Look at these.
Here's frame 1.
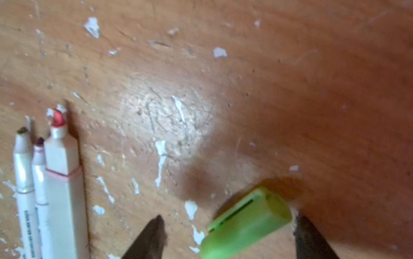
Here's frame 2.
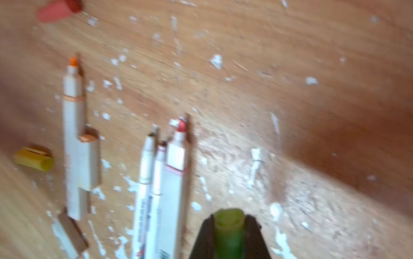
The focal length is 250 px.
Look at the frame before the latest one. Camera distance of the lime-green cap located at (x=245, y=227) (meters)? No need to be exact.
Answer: 0.10
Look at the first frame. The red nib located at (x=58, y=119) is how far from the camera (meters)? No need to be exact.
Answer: 0.11
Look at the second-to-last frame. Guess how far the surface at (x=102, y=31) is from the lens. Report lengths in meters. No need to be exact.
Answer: 0.09
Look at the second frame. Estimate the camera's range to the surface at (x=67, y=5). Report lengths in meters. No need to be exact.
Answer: 0.17
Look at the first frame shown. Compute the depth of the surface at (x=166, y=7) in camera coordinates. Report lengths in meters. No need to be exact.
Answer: 0.08
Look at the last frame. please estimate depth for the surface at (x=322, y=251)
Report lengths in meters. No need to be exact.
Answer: 0.13
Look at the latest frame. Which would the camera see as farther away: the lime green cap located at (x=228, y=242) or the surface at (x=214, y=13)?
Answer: surface at (x=214, y=13)
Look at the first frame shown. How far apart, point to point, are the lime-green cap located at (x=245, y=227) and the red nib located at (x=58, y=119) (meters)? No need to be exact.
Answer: 0.09
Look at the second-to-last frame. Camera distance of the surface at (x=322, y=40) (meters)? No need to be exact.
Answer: 0.07
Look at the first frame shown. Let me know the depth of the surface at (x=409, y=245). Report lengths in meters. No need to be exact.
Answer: 0.09
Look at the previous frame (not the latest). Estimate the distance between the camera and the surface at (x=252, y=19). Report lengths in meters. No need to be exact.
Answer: 0.07
